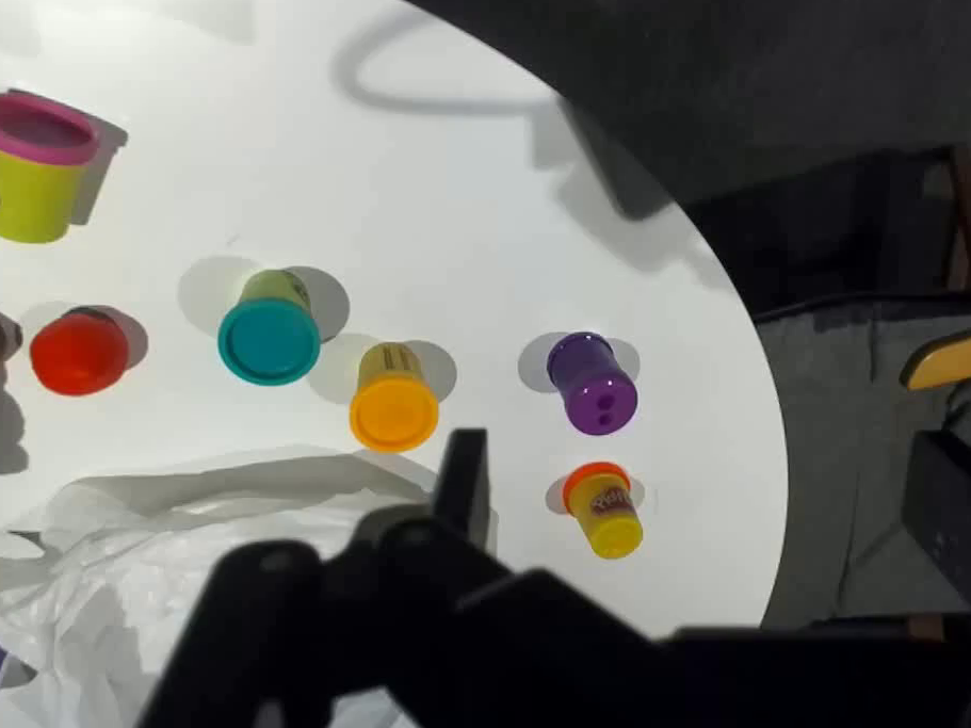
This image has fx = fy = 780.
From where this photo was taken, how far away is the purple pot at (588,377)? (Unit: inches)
18.6 in.

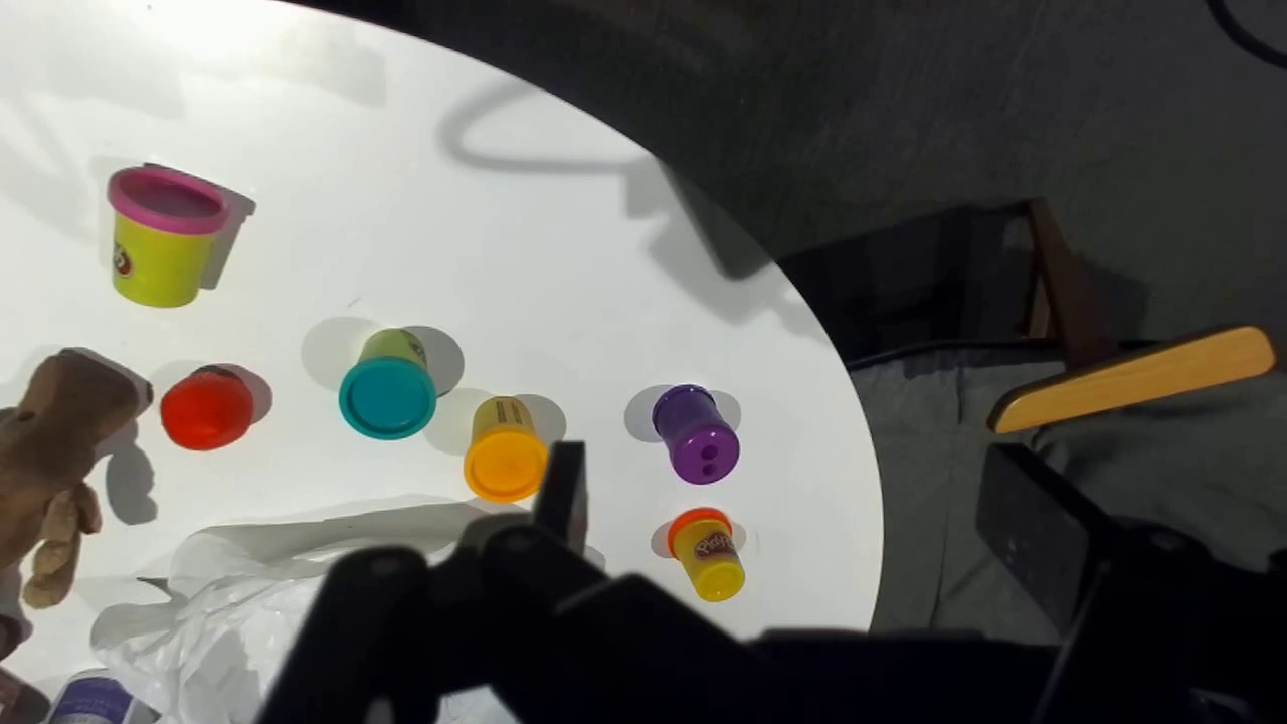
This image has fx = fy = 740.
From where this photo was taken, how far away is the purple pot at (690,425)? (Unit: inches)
18.5 in.

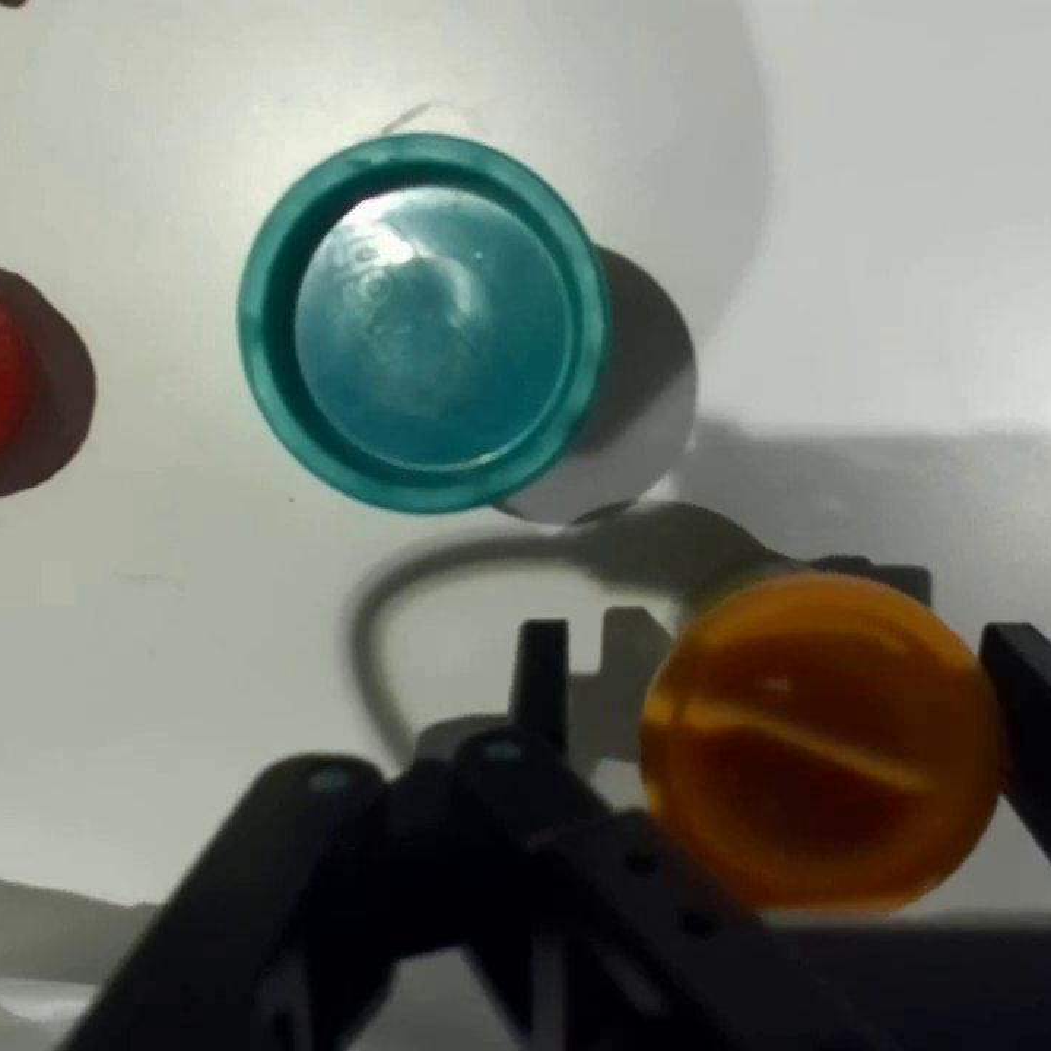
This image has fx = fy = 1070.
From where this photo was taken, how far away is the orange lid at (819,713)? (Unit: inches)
5.9 in.

